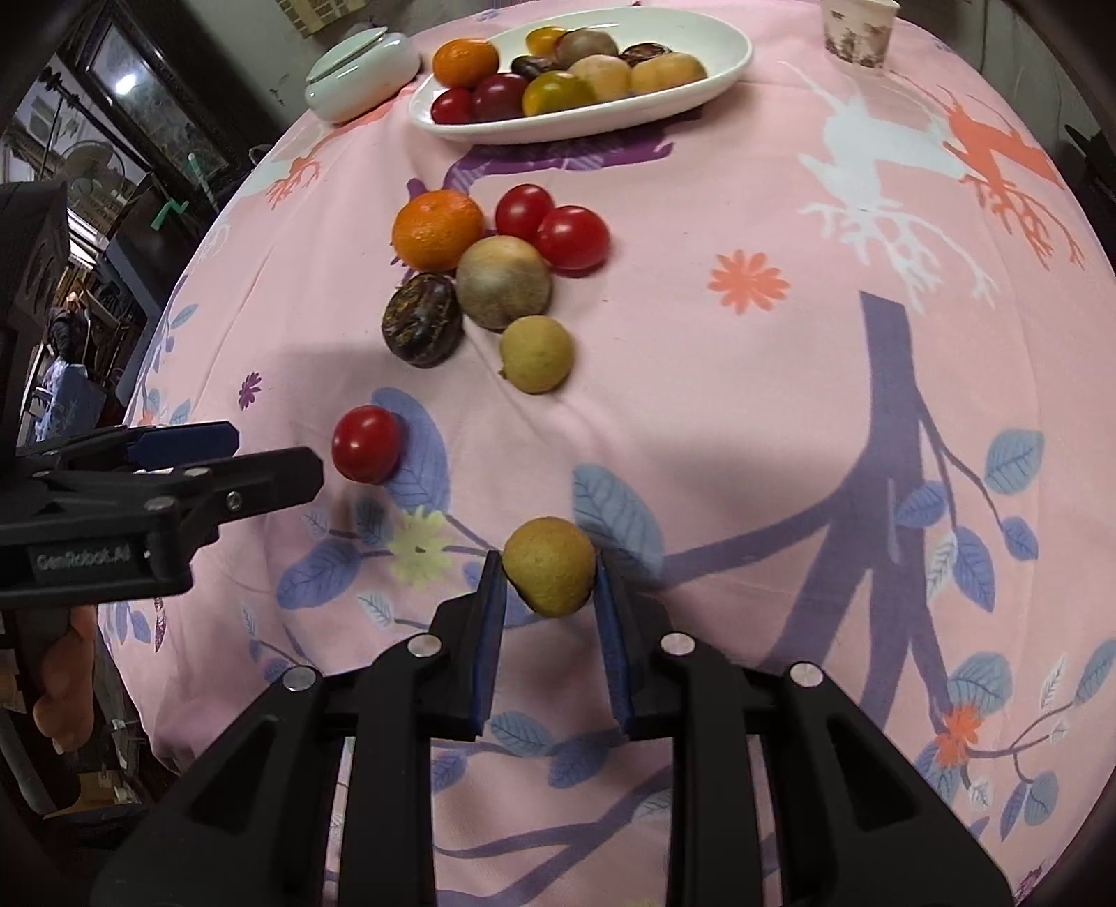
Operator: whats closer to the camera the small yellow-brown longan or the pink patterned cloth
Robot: the small yellow-brown longan
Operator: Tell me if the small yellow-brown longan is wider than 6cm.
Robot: nope
